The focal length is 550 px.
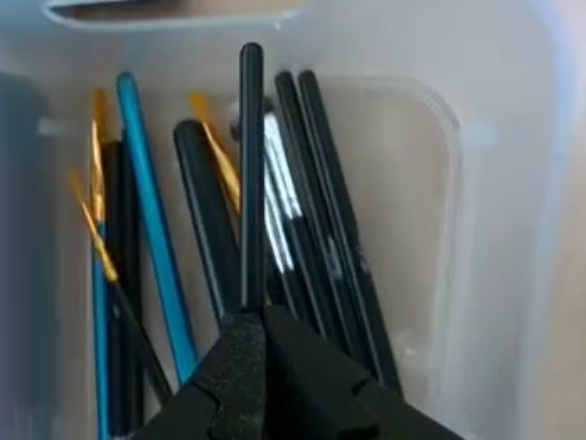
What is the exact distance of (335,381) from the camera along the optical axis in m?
0.07

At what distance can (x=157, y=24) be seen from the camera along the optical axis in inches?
5.84

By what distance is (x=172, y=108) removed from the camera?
17.2cm

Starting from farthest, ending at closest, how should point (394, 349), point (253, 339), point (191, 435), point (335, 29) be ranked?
point (394, 349) → point (335, 29) → point (253, 339) → point (191, 435)

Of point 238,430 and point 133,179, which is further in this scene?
point 133,179

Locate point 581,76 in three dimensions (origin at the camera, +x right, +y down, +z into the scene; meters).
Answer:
(0.071, -0.036, 0.149)

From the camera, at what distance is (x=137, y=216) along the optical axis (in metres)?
0.17

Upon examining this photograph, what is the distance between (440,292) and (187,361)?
0.08m

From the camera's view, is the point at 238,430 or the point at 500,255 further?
the point at 500,255

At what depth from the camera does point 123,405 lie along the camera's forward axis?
0.563ft

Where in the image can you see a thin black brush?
[250,181]

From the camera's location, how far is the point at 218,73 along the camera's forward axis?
164 millimetres

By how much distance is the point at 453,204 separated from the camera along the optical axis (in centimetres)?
15.9

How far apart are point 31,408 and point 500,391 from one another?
14.8cm

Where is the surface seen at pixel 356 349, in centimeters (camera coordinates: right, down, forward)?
(1.7, 3.6, 15.4)

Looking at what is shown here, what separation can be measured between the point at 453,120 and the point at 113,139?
0.337 ft

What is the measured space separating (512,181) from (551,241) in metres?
0.02

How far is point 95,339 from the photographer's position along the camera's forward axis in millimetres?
173
